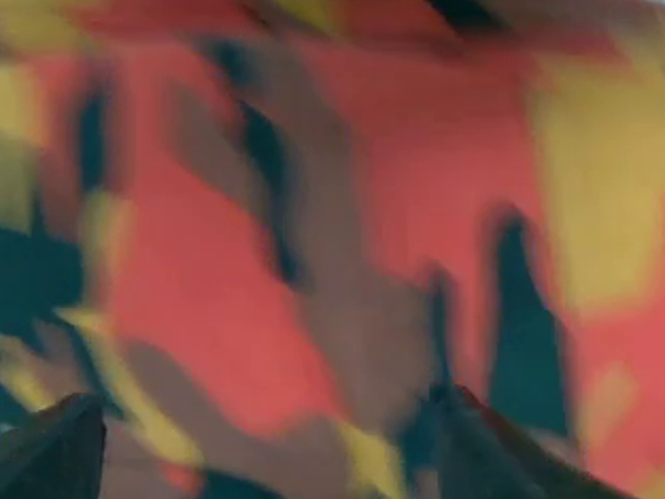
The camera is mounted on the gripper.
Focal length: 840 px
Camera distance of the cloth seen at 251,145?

It's about 28.2 cm away.

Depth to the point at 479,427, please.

Roughly 12.0 cm from the viewpoint.

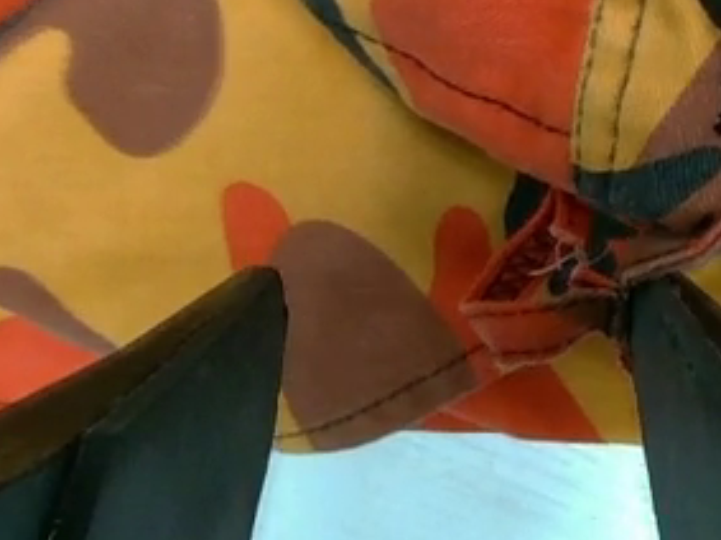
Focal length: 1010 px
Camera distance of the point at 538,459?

It's about 23.9 cm away.

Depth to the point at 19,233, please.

Roughly 21.3 cm from the viewpoint.

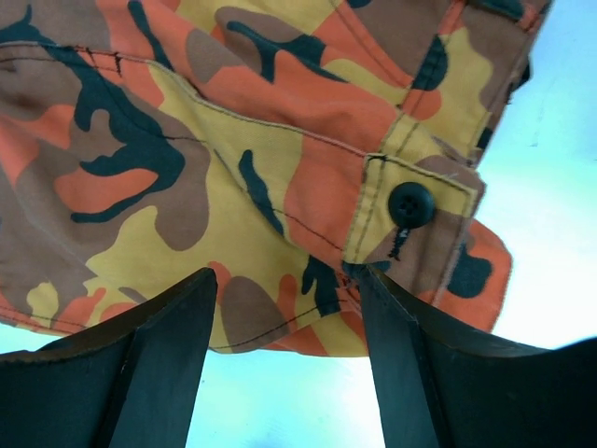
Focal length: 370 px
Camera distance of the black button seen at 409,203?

It's about 13.9 cm away.

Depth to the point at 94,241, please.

Roughly 20.4 cm from the viewpoint.

